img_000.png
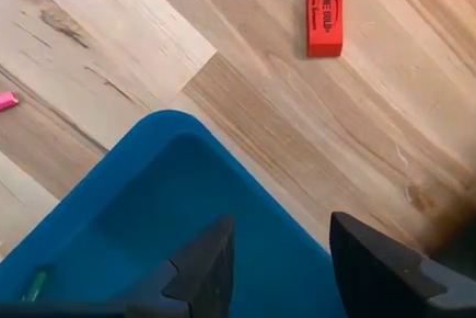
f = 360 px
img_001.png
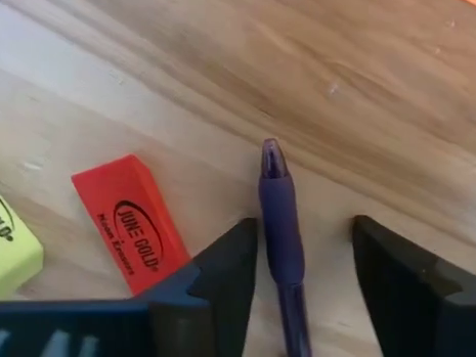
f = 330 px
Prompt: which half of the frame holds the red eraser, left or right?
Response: Left

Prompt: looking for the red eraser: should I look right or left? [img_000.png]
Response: Right

